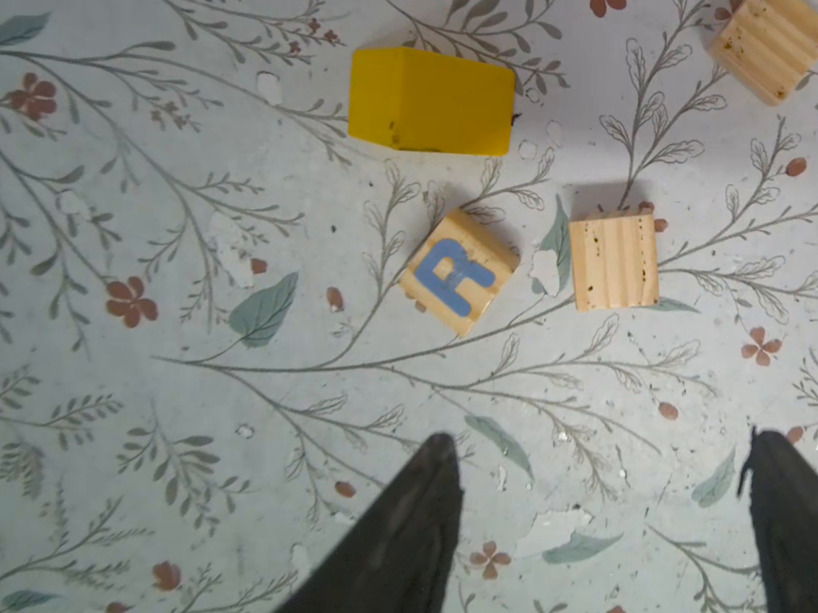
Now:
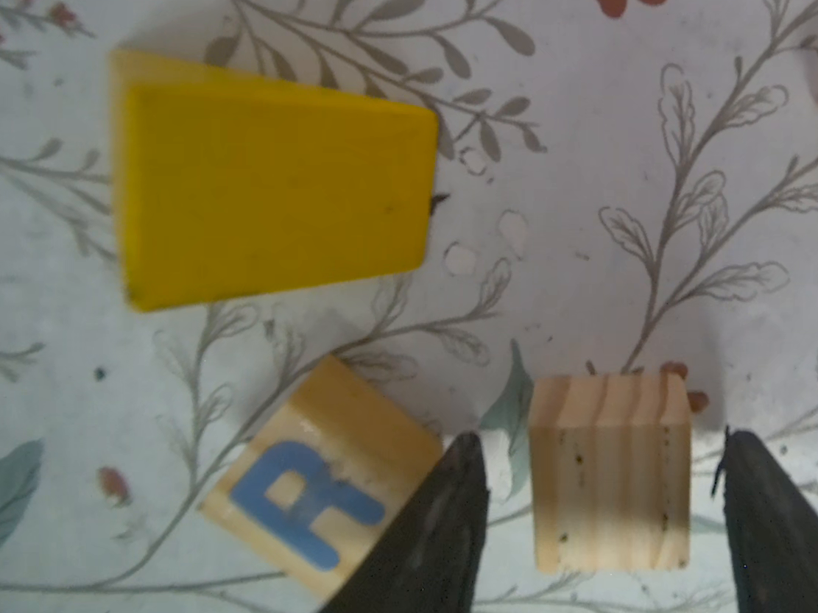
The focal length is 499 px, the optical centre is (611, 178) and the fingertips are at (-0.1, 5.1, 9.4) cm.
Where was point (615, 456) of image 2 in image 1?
[614, 237]
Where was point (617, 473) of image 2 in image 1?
[616, 247]
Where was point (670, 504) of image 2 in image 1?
[644, 259]
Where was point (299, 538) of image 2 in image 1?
[450, 297]
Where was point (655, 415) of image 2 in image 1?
[634, 213]
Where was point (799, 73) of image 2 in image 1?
[696, 38]
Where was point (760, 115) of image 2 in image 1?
[678, 61]
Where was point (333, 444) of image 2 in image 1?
[468, 240]
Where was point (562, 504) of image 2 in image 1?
[588, 268]
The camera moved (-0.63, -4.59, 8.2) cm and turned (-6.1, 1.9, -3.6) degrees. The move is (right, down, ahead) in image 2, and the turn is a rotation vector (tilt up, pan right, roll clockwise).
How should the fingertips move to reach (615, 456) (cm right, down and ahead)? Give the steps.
In image 1: (614, 237)
Lens distortion: small
Corrected for the turn = (614, 237) rotated by (6.1, -1.9, 3.6) degrees = (595, 183)
Shift in y = 183 - 456 = -273 px
Pixels from centre = 183 - 178 = 5 px
Depth = (focal length * move down - pixels from centre * move ahead) / shift = (499 * (-4.59) - 5 * 8.2) / (-273) = (-2290.41 - 41) / (-273) = -2331.41 / (-273) = 8.5 cm
Right of the camera ≈ 0.1 cm
Down from the camera ≈ 4.5 cm
From the fingertips = (right, down, depth) - fingertips = (0.1, 4.5, 8.5) - (-0.1, 5.1, 9.4) = (0.2, -0.6, -0.9) cm
If I closed now, would that point be between the fingertips? yes
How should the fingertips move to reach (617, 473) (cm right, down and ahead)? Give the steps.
In image 1: (616, 247)
Lens distortion: small
Corrected for the turn = (616, 247) rotated by (6.1, -1.9, 3.6) degrees = (597, 193)
Shift in y = 193 - 473 = -280 px
Pixels from centre = 193 - 178 = 15 px
Depth = (focal length * move down - pixels from centre * move ahead) / shift = (499 * (-4.59) - 15 * 8.2) / (-280) = (-2290.41 - 123) / (-280) = -2413.41 / (-280) = 8.6 cm
Right of the camera ≈ 0.1 cm
Down from the camera ≈ 4.8 cm
From the fingertips = (right, down, depth) - fingertips = (0.1, 4.8, 8.6) - (-0.1, 5.1, 9.4) = (0.2, -0.3, -0.8) cm
If I closed now, would that point be between the fingertips? yes
